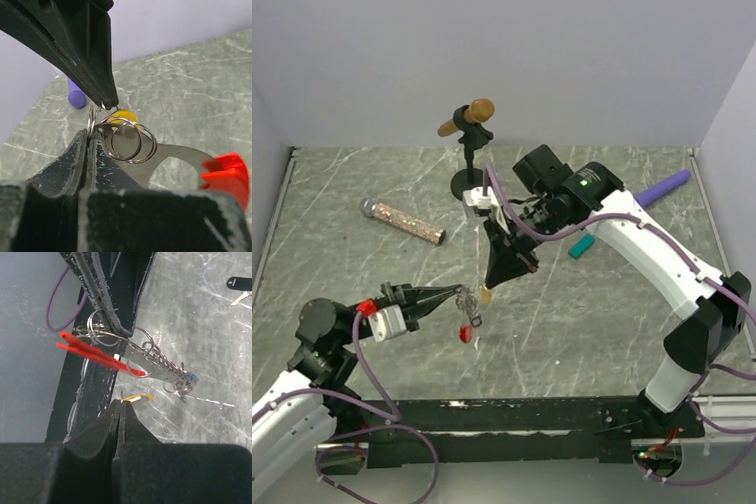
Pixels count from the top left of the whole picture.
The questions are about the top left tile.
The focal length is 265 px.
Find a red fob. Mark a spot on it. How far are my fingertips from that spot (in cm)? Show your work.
Where the fingertips would meet: at (91, 138), depth ≈ 14.9 cm
Red fob: at (225, 176), depth ≈ 14.6 cm
Ahead = object depth - fingertip depth = 14.6 - 14.9 = -0.3 cm
Right of the fingertips ≈ 7.5 cm
Down from the fingertips ≈ 2.1 cm
Distance = sqrt(ahead^2 + right^2 + down^2) = sqrt((-0.3)^2 + 7.5^2 + 2.1^2) = 7.8 cm
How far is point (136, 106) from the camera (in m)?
0.632
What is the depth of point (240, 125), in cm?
45.1
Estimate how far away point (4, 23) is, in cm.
17.5
